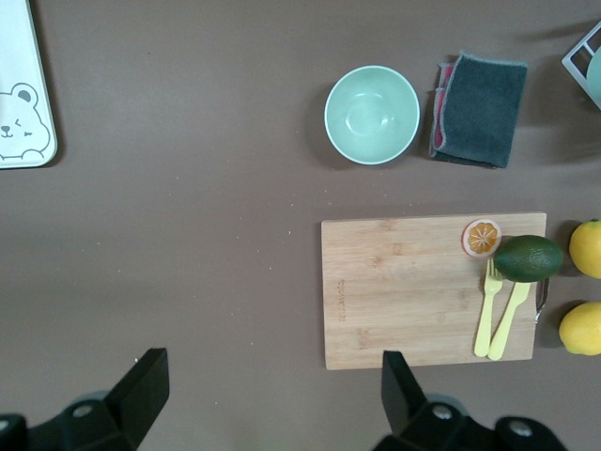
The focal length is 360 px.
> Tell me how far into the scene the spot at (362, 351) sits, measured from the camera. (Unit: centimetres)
56.8
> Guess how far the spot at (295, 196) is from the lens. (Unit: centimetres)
53.0
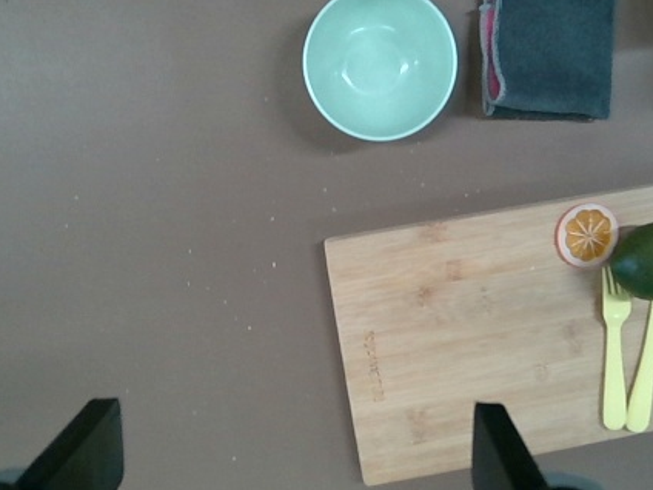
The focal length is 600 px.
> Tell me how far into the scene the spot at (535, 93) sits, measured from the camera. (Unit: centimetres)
47.8
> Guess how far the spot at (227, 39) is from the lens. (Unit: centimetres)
49.2
